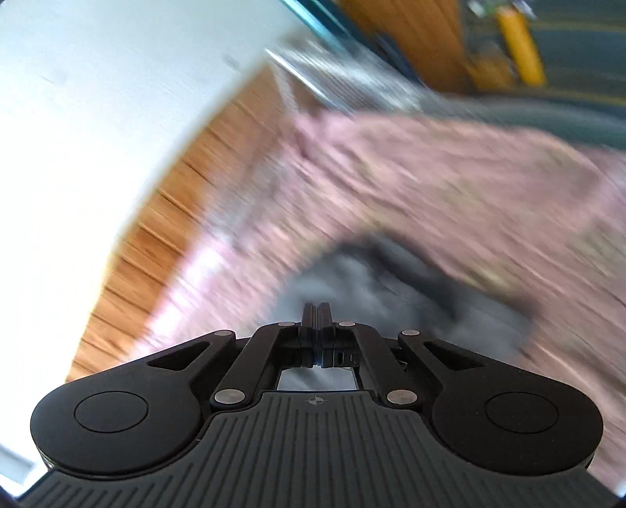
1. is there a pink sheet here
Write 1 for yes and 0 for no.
1
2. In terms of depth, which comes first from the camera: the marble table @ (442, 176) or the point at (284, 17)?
Marble table not found
